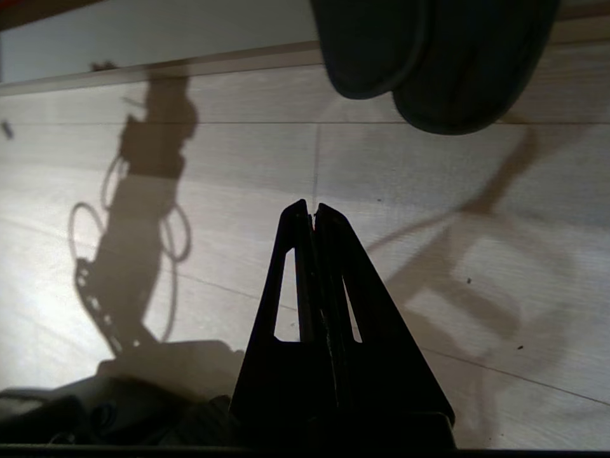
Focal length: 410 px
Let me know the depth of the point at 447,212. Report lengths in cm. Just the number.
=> 34.2
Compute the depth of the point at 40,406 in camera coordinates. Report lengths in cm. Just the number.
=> 37.4
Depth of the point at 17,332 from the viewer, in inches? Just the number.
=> 34.1
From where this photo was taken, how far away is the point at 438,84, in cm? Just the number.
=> 23.8
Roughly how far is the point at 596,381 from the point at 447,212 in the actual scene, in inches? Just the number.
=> 6.2
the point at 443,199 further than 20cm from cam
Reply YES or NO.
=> YES.
